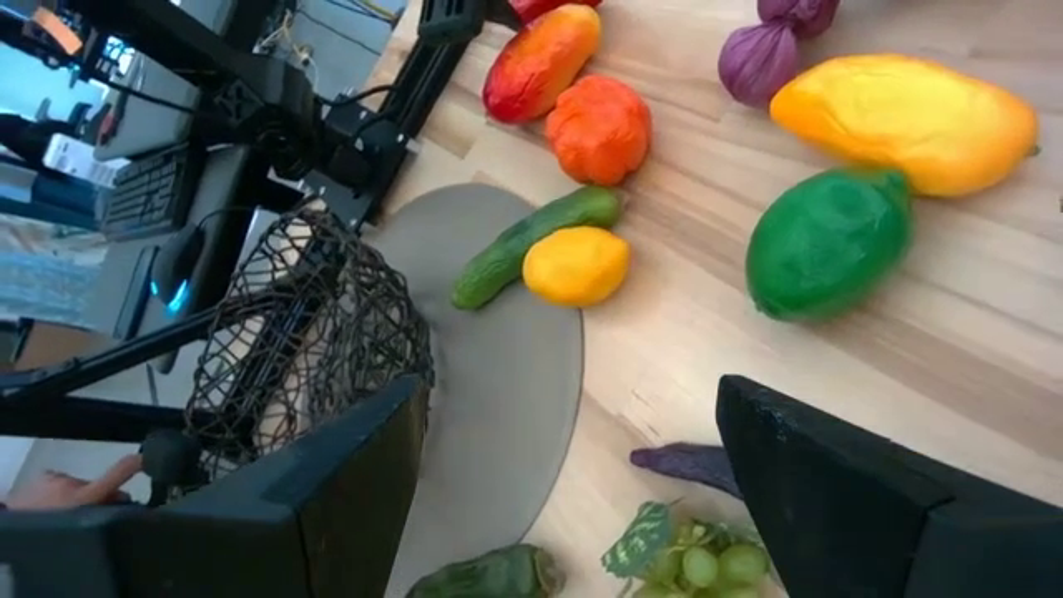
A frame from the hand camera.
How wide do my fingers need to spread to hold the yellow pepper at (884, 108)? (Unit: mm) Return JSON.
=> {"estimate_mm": 52}
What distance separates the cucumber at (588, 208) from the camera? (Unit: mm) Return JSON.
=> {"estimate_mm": 393}
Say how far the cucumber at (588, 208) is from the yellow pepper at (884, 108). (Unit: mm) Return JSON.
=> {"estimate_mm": 188}
